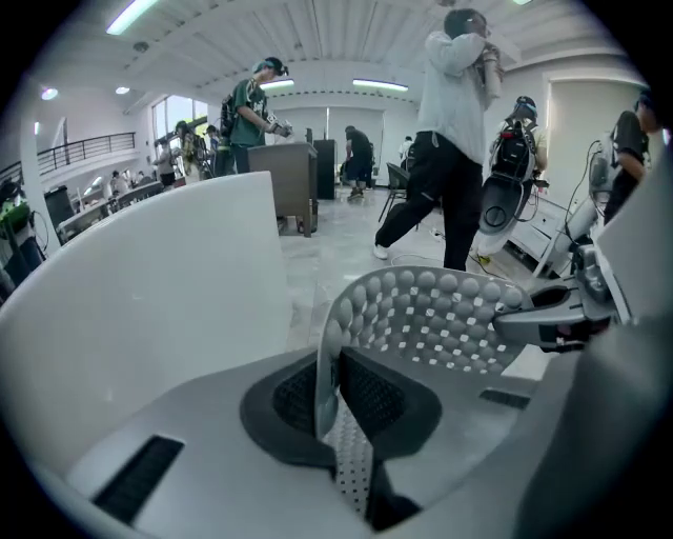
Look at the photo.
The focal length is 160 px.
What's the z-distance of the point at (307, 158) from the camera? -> 101.6 cm
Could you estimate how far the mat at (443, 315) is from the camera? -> 15.6 cm
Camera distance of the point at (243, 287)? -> 29.8 cm
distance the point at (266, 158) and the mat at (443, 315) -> 136.0 cm
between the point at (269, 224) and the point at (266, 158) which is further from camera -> The point at (266, 158)
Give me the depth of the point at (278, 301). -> 51.6 cm
